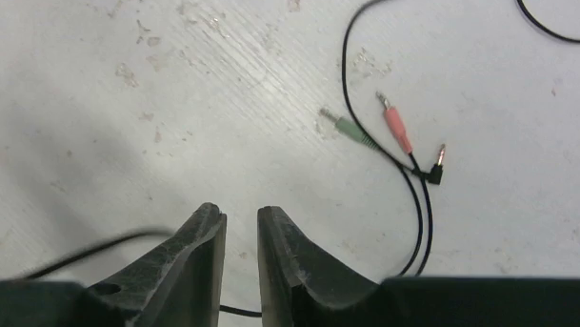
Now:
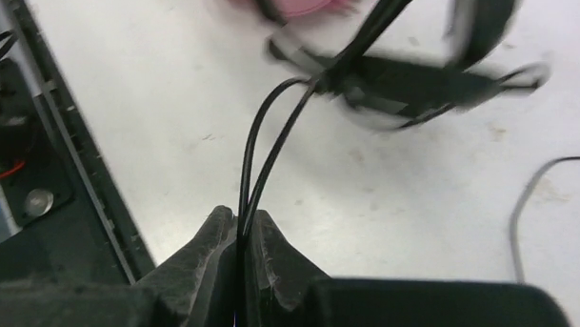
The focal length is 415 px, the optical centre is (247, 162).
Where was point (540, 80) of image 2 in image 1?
out of view
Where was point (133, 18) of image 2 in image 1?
out of view
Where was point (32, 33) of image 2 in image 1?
out of view
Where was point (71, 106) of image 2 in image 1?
out of view
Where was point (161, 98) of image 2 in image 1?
out of view
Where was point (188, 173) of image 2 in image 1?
out of view
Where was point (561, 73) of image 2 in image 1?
out of view
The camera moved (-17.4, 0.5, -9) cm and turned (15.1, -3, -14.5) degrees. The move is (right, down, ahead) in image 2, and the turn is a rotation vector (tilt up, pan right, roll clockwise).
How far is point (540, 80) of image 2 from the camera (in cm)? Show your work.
Same point in image 1: out of view, so can't triangulate
Depth by eye ≈ 40.4 cm
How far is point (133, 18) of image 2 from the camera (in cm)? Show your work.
Same point in image 1: out of view, so can't triangulate
Depth by eye ≈ 49.0 cm
